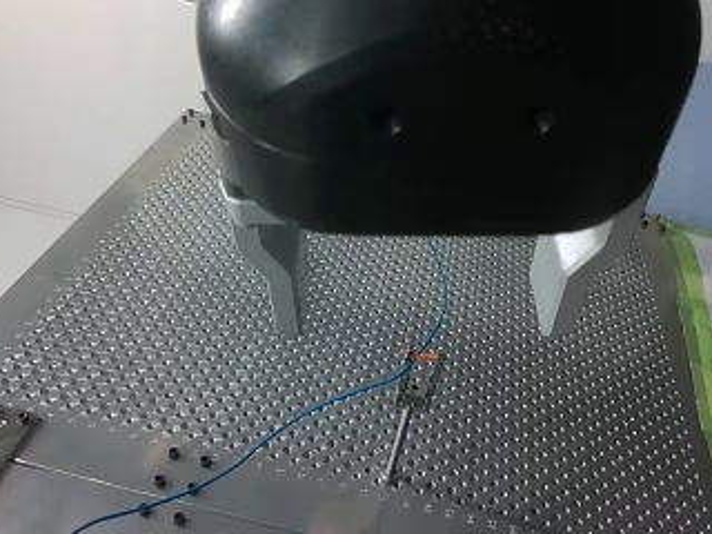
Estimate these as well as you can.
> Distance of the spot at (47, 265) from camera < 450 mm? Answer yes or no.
no
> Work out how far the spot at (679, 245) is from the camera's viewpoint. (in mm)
1049
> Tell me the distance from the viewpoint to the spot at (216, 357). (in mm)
724
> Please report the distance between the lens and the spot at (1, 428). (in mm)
612
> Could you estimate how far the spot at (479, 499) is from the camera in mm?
626
